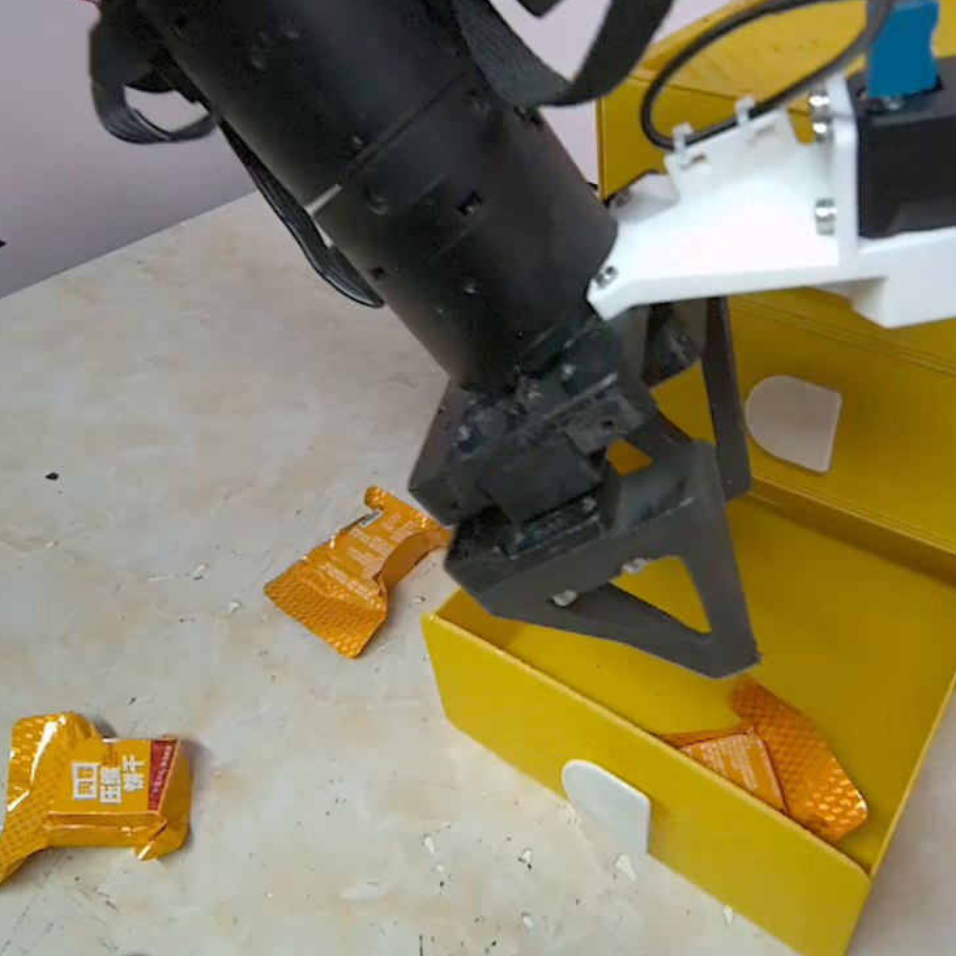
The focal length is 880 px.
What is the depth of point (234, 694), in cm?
40.2
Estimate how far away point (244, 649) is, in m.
0.42
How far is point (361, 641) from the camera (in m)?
0.41
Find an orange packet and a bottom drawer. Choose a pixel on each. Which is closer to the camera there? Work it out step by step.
Orange packet: at (93, 793), depth ≈ 34.4 cm
Bottom drawer: at (867, 607), depth ≈ 43.1 cm
Comparison: 34.4 < 43.1
Closer: orange packet
